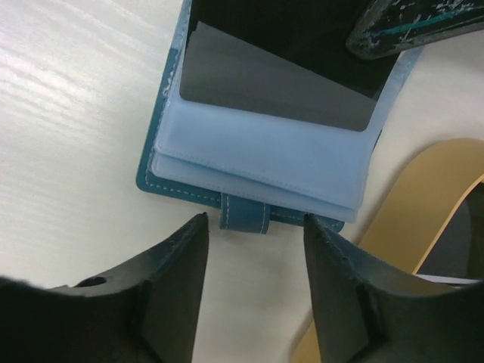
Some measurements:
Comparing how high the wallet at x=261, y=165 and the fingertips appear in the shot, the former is higher.
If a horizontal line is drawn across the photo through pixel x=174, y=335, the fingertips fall above it.
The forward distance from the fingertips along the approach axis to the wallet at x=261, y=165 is 11 millimeters.
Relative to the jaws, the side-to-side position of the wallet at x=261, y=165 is 3 millimeters to the right.
